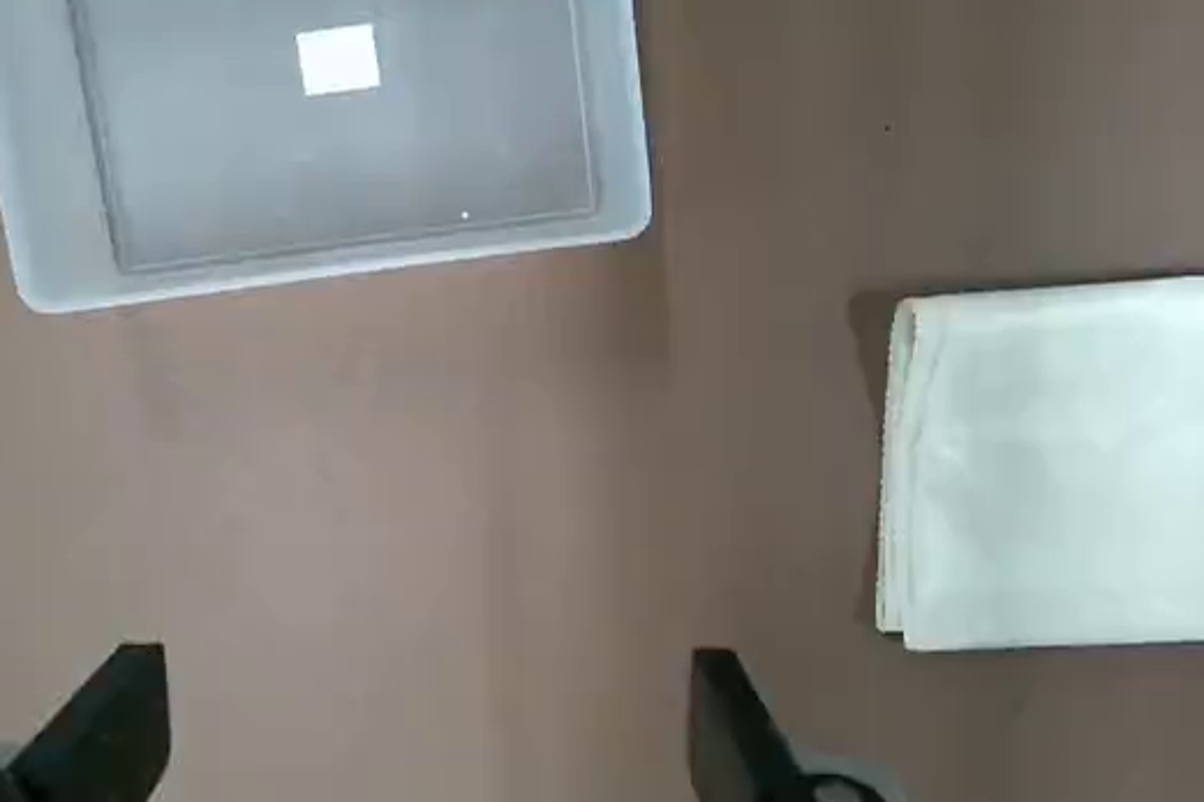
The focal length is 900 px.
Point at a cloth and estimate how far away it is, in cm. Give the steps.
Pixel: (1050, 414)
Edge pixels: (1048, 290), (1048, 643)
Size in the image = 643 - 290 = 353 px
Physical size: about 22.8 cm
Distance = focal length * physical size / size in the image = 900 * 22.8 / 353 = 58.1 cm
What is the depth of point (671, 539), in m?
0.57
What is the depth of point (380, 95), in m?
0.54
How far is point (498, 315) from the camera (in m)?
0.55
